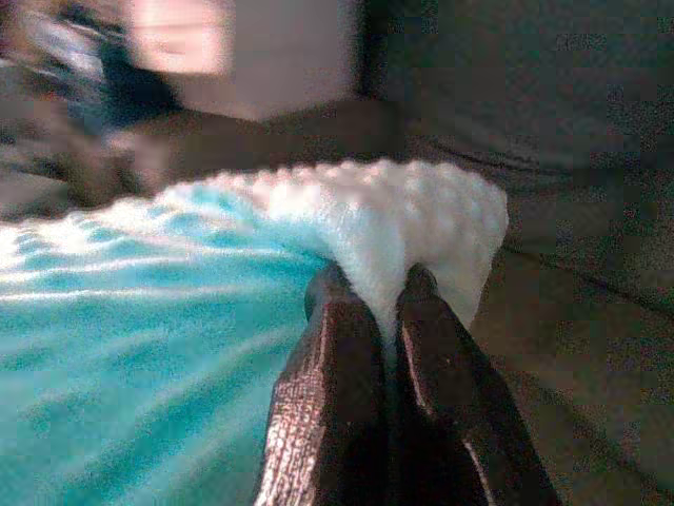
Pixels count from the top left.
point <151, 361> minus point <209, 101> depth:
-862 mm
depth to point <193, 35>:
833 mm
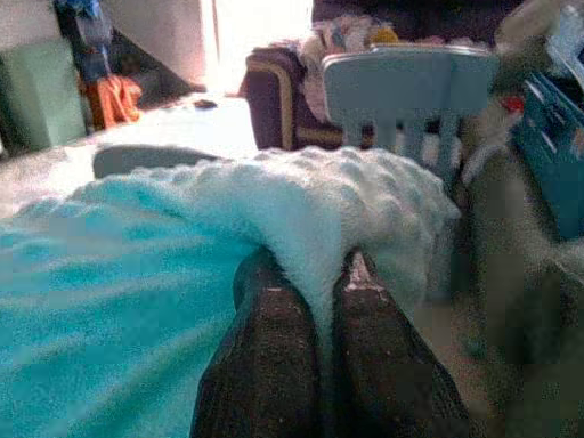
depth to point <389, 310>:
72 mm
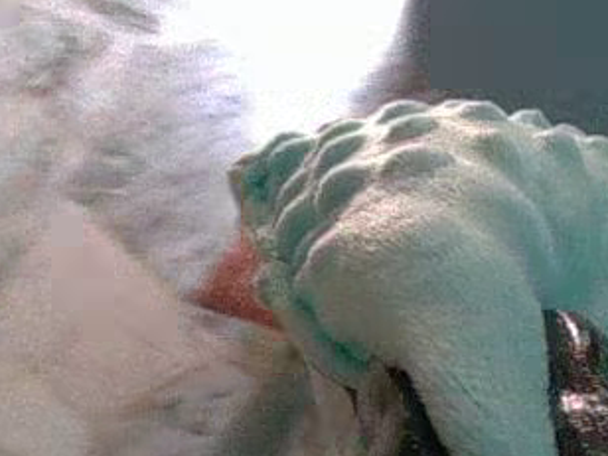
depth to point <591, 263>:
116 mm
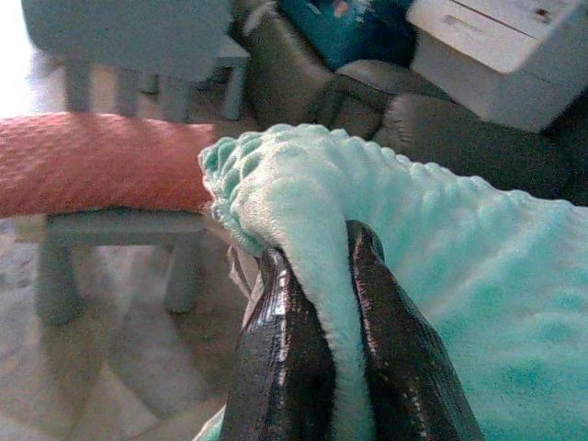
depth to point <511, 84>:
805 mm
